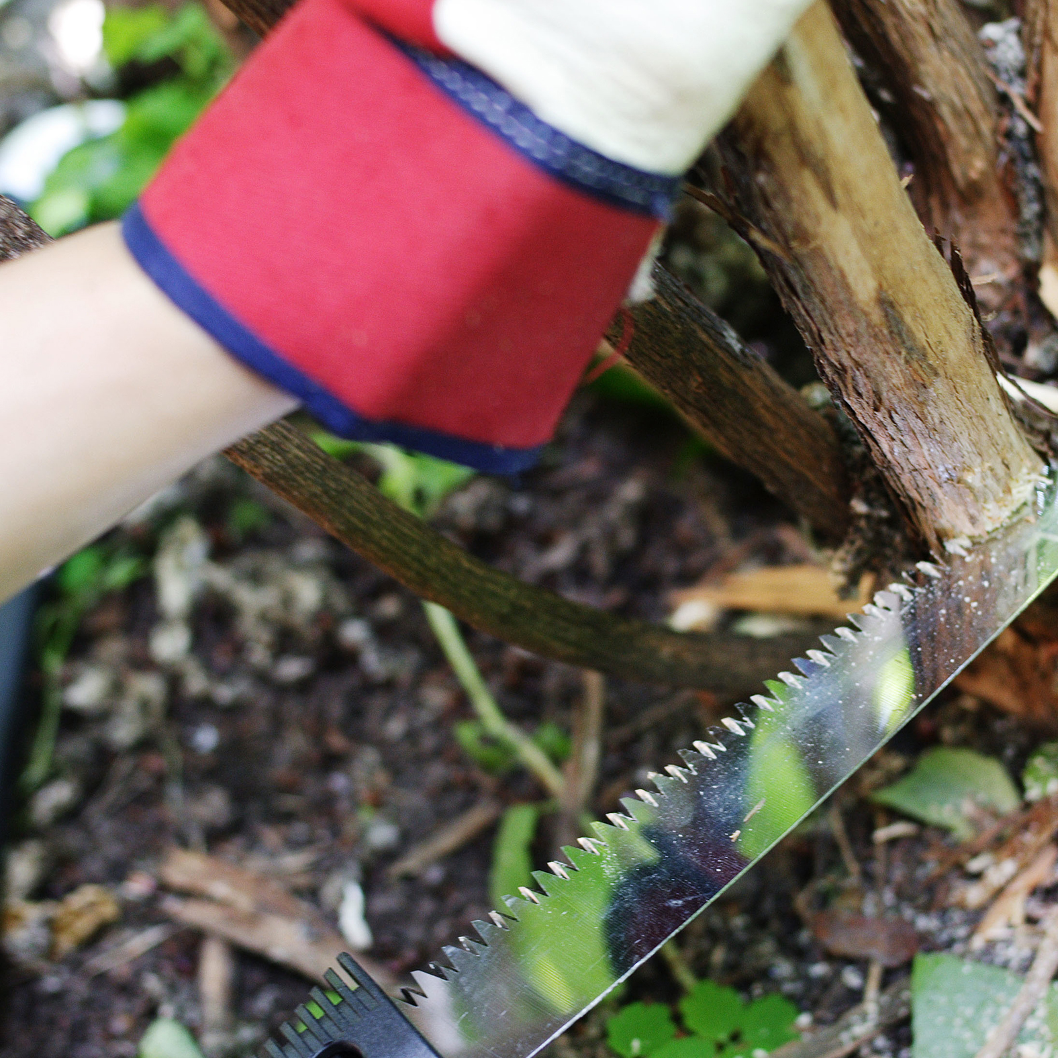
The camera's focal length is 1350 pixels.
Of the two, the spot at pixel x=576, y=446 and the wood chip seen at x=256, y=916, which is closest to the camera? wood chip seen at x=256, y=916
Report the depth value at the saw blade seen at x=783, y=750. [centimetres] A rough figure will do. 32
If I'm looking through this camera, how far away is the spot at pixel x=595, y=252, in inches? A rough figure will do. 9
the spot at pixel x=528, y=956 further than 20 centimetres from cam Yes
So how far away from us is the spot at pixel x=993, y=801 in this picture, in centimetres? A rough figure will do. 37
